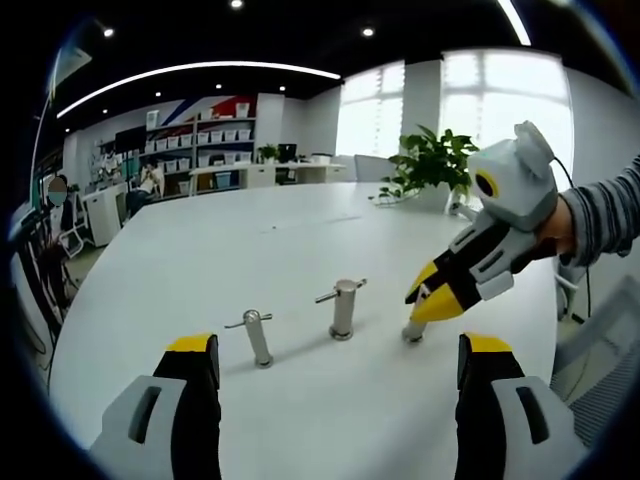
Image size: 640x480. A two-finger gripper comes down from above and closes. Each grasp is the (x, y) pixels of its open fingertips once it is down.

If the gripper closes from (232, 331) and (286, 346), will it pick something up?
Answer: Yes

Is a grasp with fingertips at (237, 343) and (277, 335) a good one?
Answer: Yes

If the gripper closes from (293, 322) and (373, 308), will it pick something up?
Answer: Yes

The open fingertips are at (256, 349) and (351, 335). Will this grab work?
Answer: No

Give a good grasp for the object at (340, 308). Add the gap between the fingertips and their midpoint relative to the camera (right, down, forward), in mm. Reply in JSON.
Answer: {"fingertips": [[325, 294], [362, 328]], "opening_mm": 61, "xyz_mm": [9, 64, 202]}

